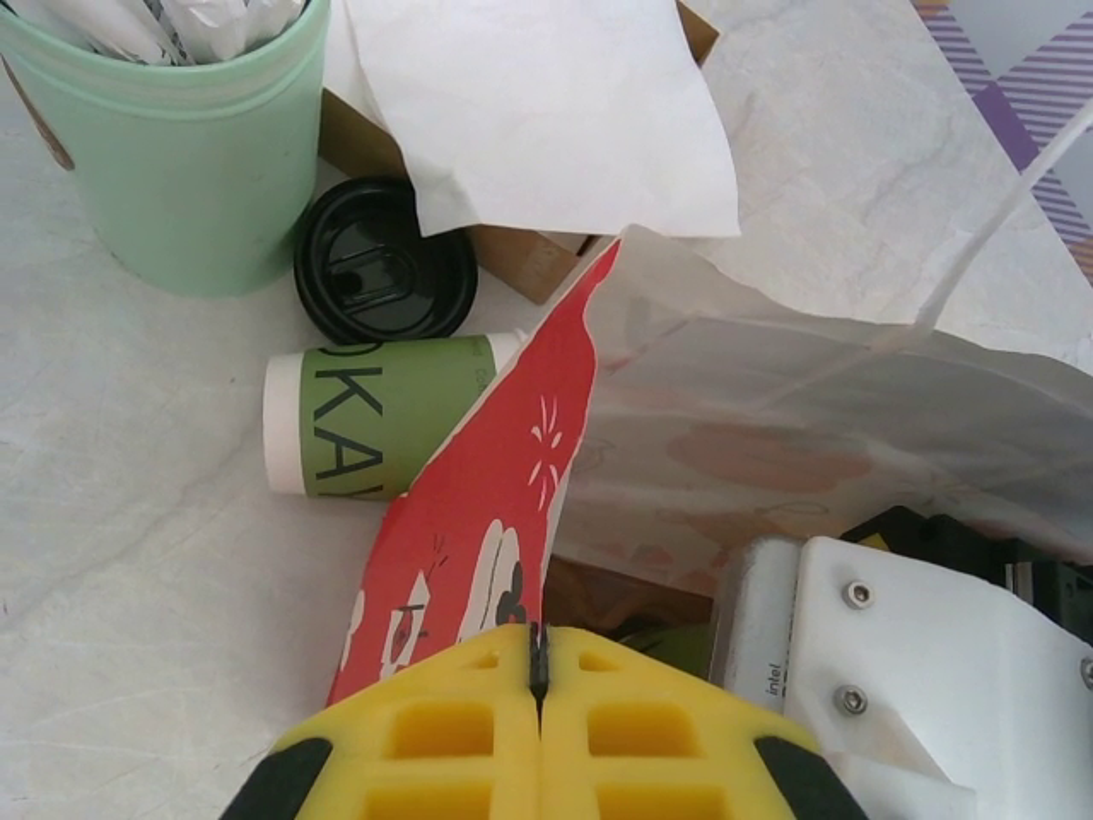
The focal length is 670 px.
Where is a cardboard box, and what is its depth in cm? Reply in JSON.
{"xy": [530, 260], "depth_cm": 35.7}
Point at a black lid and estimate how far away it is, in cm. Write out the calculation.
Position in the image: (373, 282)
Opposite edges: (296, 266), (472, 252)
Size in the image = sqrt((472 - 296)**2 + (266 - 252)**2) = 177 px
Real size ~ 8.7 cm
Depth = focal length * real size / size in the image = 670 * 8.7 / 177 = 32.9 cm
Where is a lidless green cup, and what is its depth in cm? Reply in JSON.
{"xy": [192, 154], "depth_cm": 23.0}
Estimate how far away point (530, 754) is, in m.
0.061
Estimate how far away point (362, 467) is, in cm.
27.6
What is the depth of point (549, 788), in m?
0.058
